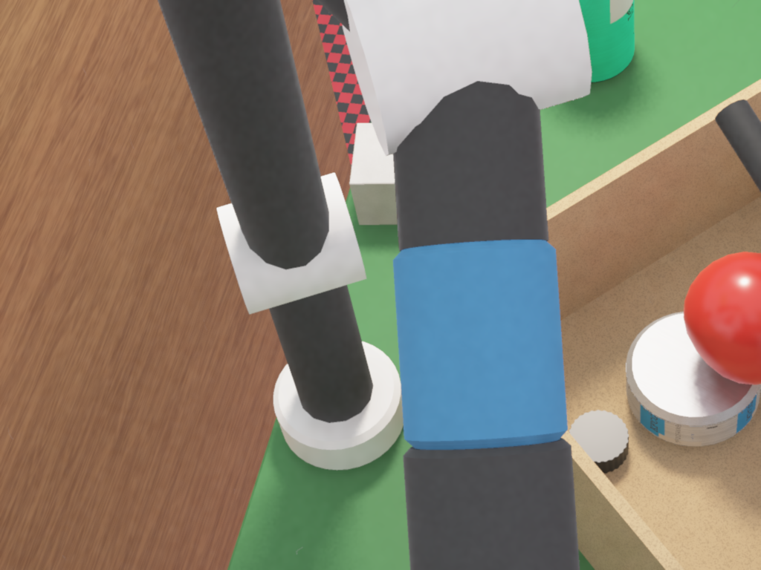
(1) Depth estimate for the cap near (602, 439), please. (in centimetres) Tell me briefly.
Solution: Depth: 104.3 centimeters.
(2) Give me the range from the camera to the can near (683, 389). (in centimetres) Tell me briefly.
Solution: Depth: 103.4 centimeters.
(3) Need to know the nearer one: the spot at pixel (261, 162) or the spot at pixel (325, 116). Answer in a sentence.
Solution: The spot at pixel (261, 162) sits closer.
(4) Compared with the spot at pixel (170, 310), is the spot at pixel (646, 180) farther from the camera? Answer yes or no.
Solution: No
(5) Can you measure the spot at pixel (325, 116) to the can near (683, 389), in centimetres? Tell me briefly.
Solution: 99.9 centimeters
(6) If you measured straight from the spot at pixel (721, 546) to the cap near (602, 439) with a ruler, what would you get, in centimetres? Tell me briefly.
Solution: Somewhere around 9.9 centimeters.
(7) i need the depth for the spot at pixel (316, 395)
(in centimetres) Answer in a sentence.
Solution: The depth is 103.1 centimeters.
